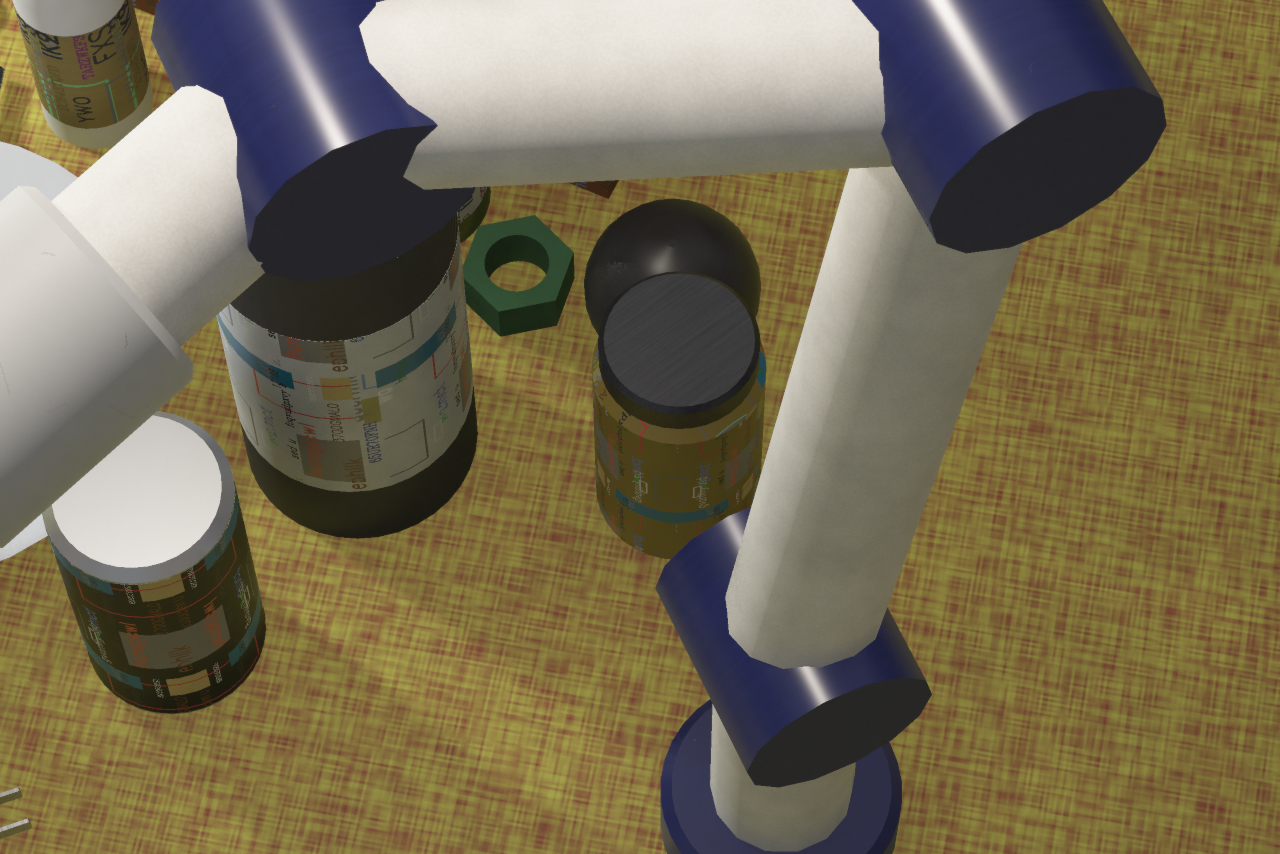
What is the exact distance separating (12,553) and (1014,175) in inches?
22.71

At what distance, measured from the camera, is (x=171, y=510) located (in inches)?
50.32

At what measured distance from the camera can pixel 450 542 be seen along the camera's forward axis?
1.407 meters

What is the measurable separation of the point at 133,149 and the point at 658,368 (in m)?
0.368

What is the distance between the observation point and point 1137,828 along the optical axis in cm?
135.4

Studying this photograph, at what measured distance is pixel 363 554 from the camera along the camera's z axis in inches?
55.31

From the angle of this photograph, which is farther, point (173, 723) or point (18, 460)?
point (173, 723)

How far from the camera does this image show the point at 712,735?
128.1 centimetres

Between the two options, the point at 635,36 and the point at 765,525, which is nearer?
the point at 635,36

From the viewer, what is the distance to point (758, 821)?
129.2 centimetres

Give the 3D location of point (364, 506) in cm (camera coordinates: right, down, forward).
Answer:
(-10.1, 2.9, 138.4)

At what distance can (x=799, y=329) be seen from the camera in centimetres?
144.7

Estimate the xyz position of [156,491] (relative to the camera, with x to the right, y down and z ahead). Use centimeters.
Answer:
(-16.4, 2.2, 128.1)

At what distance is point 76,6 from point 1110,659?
45.3cm

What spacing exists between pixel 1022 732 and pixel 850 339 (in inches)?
15.28

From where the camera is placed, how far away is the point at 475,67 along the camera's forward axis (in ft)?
3.110

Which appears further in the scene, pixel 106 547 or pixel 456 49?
pixel 106 547
